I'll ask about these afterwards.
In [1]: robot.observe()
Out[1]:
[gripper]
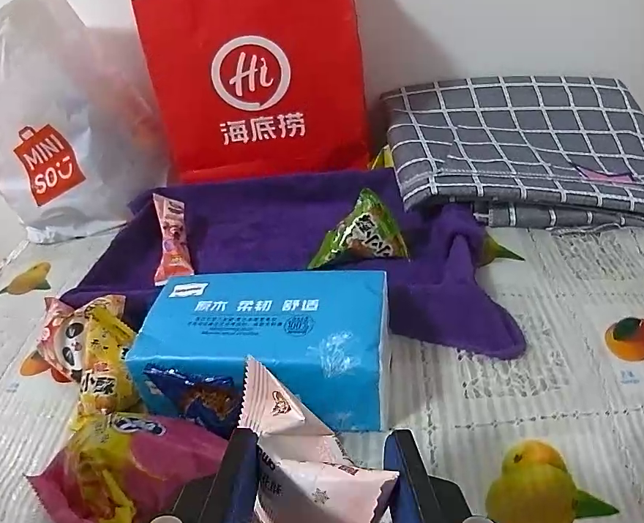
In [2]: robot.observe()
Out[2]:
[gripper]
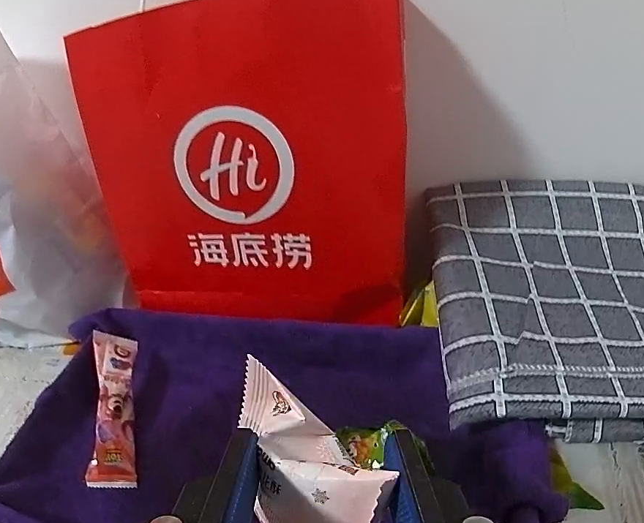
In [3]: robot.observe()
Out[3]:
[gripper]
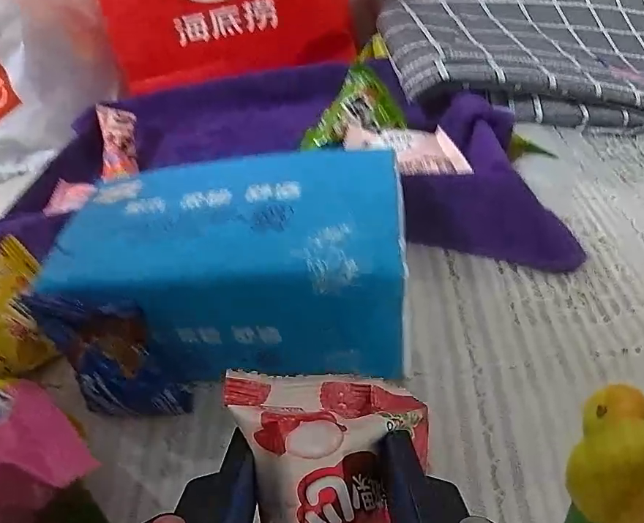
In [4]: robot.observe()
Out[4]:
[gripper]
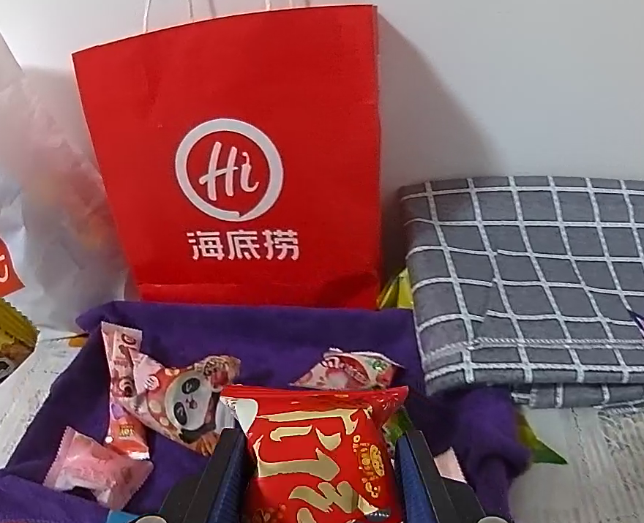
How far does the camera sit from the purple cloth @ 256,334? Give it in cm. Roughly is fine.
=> Depth: 38 cm.
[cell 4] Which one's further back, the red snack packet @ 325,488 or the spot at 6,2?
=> Probably the spot at 6,2.
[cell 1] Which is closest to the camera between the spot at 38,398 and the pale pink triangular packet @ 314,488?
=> The pale pink triangular packet @ 314,488 sits closer.
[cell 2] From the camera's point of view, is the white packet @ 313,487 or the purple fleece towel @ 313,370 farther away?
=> The purple fleece towel is deeper.
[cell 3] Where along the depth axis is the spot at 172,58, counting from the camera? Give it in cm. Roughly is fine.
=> It's 39 cm away.
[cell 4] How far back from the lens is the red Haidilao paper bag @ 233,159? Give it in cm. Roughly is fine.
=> It's 32 cm away.
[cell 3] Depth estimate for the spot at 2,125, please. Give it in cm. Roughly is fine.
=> That's 37 cm.
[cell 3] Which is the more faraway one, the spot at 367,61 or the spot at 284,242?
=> It would be the spot at 367,61.
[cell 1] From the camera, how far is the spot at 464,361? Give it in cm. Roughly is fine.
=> About 29 cm.
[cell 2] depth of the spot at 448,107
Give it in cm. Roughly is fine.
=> About 36 cm.
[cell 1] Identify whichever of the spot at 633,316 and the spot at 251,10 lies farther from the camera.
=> The more distant is the spot at 251,10.
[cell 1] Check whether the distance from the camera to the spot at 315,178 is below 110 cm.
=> Yes
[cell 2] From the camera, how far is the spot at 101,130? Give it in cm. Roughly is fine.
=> I'd estimate 29 cm.
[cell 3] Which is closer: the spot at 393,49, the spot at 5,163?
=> The spot at 393,49 is closer.
